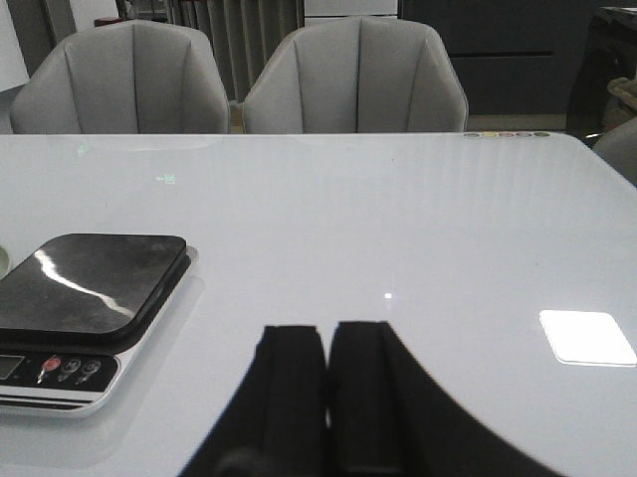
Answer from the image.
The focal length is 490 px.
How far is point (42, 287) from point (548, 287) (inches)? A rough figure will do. 17
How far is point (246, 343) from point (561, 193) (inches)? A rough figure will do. 18
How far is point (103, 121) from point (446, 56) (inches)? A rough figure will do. 32
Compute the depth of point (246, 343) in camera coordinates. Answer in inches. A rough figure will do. 15
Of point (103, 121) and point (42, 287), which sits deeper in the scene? point (103, 121)
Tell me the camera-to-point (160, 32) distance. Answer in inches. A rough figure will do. 46
